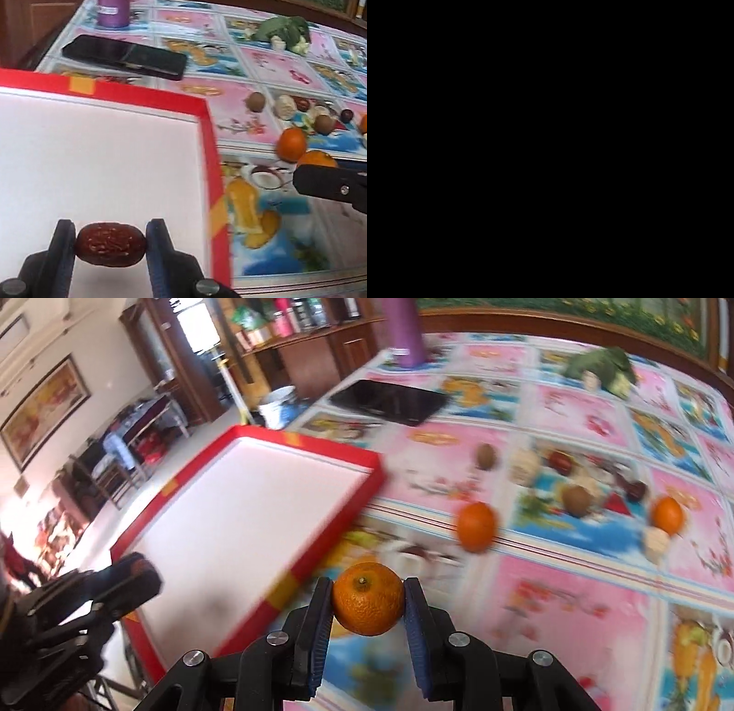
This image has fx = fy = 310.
Q: what is distance of the date at <111, 245> to the camera
In millimetres, please.
A: Maybe 111 mm.
Q: Please report the distance between the lens and the red tray at <206, 125>. In millimetres, please.
A: It's 285 mm away.
Q: So how far away from us is the surface at <98, 49> in this picture? In millimetres, please.
A: Looks like 404 mm.
